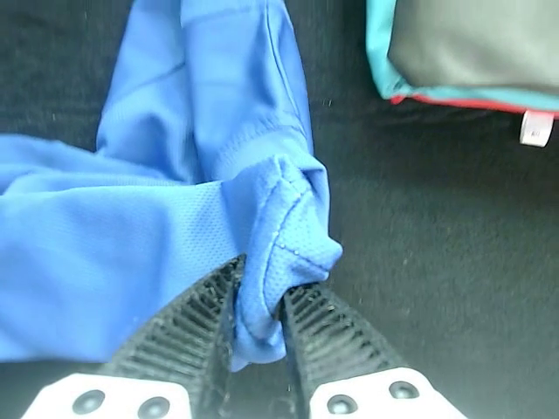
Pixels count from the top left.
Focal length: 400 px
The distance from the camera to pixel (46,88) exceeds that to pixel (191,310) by 10.3cm.
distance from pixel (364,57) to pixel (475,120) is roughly 6.8cm
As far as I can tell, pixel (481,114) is 21.3cm from the camera.
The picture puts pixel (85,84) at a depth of 20.6cm.
